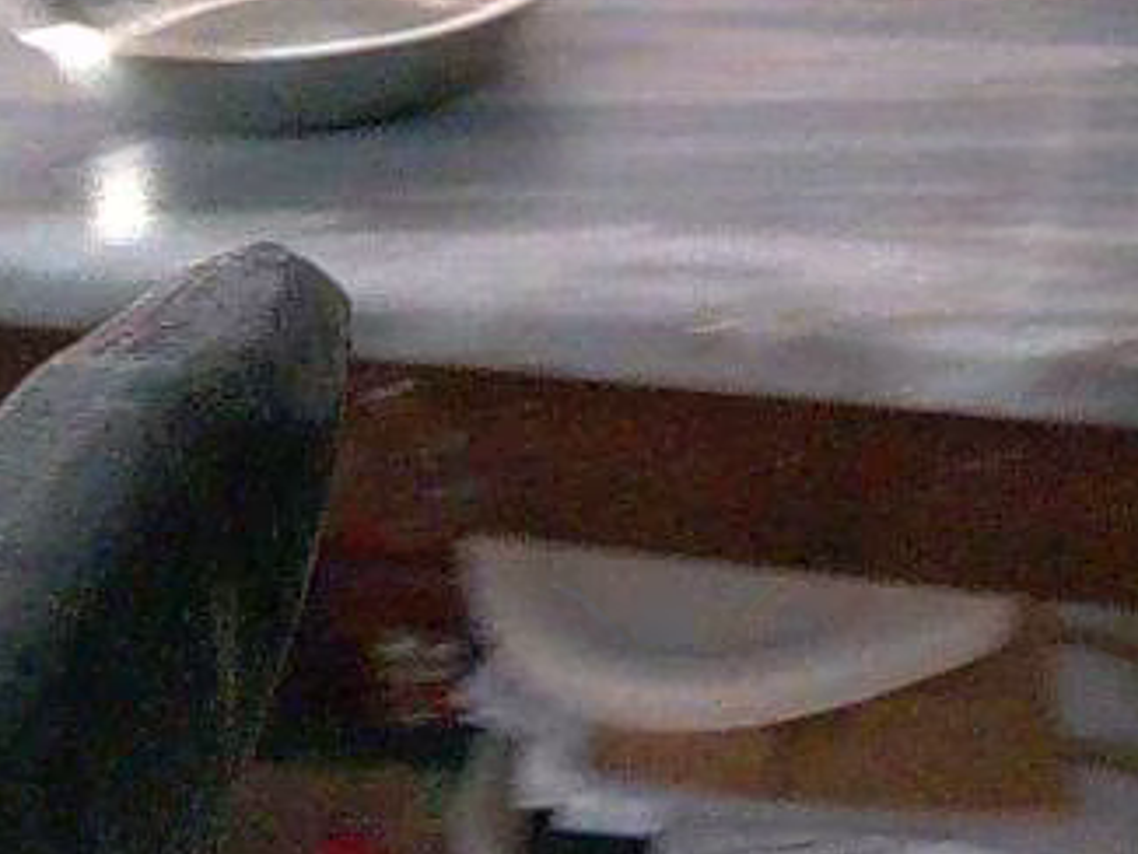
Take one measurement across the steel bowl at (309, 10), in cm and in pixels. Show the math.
Real size: about 13.6 cm
Opposite edges: (8, 10), (526, 10)
Size in pixels = 526 - 8 = 518 px
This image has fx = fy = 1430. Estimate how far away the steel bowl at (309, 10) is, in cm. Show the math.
Depth = focal length * real size / size in pixels = 1430 * 13.6 / 518 = 37.5 cm
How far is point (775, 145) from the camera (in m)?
0.33
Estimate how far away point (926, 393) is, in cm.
27.1
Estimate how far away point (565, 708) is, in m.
0.76
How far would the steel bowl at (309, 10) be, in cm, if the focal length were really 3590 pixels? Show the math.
Depth = focal length * real size / size in pixels = 3590 * 13.6 / 518 = 94.3 cm
